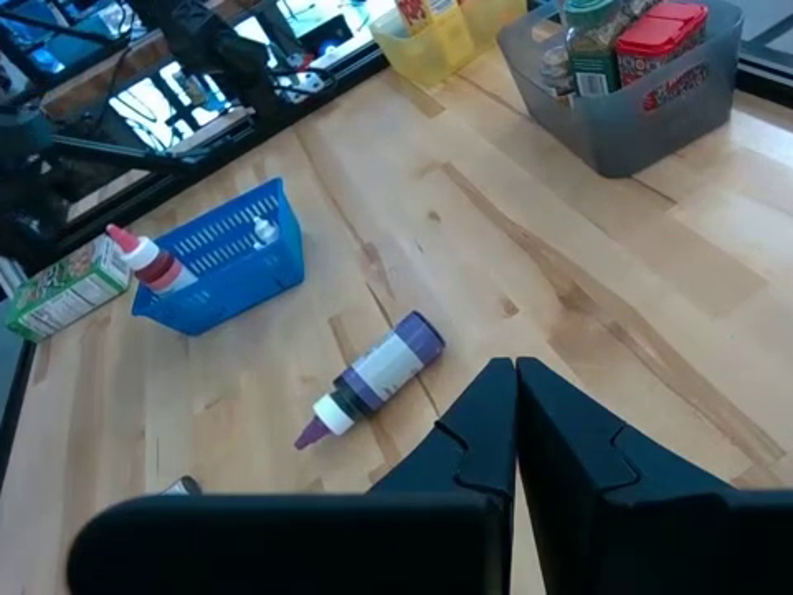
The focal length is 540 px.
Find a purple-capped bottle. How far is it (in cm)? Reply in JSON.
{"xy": [382, 371], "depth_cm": 35.6}
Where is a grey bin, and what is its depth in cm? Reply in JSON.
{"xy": [620, 134], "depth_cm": 40.3}
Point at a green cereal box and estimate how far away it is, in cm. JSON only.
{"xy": [85, 280], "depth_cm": 58.3}
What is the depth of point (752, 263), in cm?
34.5
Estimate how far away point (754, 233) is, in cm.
35.8
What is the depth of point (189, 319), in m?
0.482
